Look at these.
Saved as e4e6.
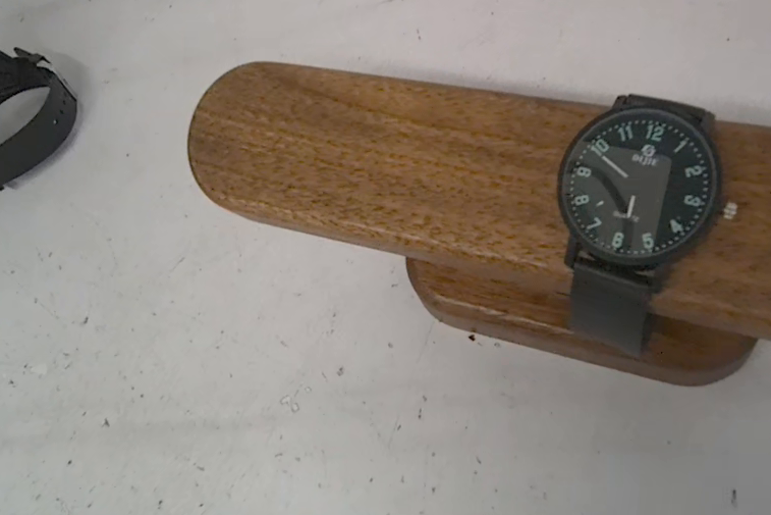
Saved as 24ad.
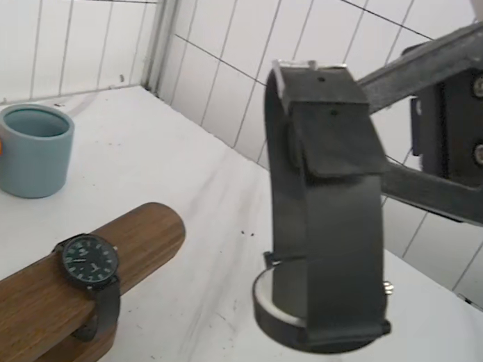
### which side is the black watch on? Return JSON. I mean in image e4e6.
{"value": "right"}

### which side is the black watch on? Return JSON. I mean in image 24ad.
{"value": "left"}

